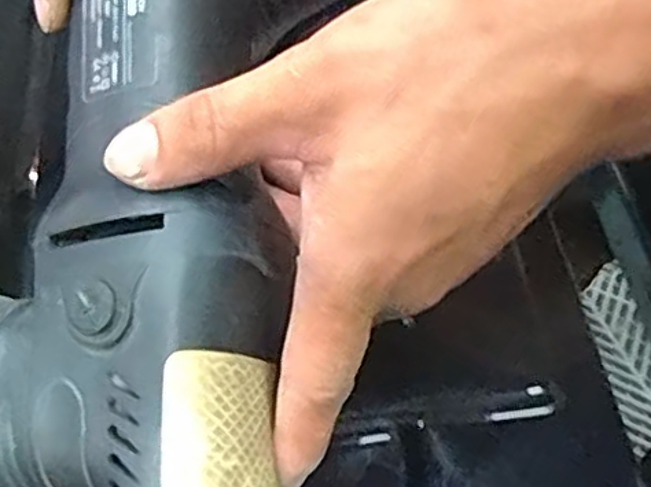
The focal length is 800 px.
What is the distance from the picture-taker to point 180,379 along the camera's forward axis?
210 millimetres

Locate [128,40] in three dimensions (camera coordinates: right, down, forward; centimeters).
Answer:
(-6.2, -6.4, 24.4)

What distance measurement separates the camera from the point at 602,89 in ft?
0.673

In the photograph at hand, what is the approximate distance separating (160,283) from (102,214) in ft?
0.102

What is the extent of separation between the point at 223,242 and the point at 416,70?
0.227 feet

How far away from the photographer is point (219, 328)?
220 millimetres

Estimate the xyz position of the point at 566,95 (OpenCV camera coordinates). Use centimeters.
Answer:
(5.8, -3.6, 20.4)

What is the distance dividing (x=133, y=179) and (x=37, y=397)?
6.9cm

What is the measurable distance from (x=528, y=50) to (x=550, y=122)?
19mm

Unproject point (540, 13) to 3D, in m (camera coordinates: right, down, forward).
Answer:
(0.052, -0.057, 0.203)

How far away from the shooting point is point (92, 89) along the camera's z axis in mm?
245

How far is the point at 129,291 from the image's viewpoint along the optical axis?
215mm

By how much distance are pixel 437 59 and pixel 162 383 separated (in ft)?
0.356

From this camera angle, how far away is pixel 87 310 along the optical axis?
215 mm

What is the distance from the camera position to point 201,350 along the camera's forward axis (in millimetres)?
214

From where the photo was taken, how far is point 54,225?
0.233 m

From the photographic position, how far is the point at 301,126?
20.6 centimetres
